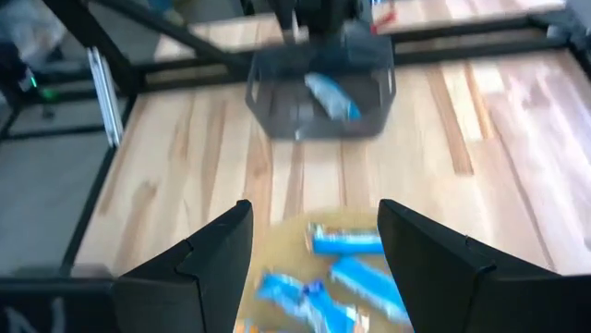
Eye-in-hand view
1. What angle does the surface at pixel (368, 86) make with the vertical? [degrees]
~88°
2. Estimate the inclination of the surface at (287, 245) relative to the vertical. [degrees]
~88°
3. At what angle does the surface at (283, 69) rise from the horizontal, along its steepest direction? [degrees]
~76°
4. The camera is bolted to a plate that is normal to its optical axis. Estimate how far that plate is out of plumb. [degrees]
~59°
